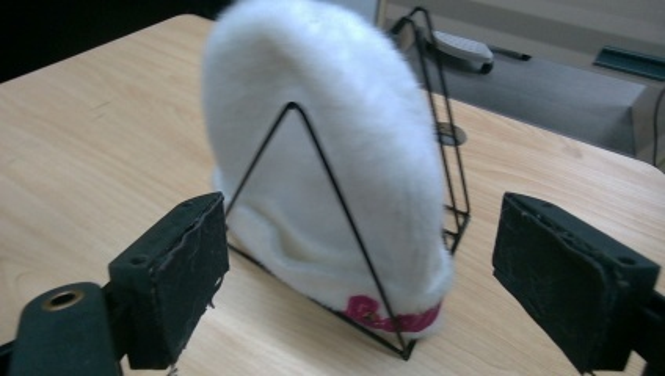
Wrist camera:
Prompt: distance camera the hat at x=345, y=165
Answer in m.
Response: 0.148

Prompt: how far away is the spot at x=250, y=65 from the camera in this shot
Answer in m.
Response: 0.148

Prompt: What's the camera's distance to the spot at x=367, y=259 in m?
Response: 0.193

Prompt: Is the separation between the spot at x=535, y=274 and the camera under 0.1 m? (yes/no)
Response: yes

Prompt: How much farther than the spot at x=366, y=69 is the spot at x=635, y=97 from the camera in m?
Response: 1.519

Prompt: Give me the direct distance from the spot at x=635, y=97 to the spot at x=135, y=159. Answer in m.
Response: 2.169

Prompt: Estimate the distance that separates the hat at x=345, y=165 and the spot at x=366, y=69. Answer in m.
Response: 0.040

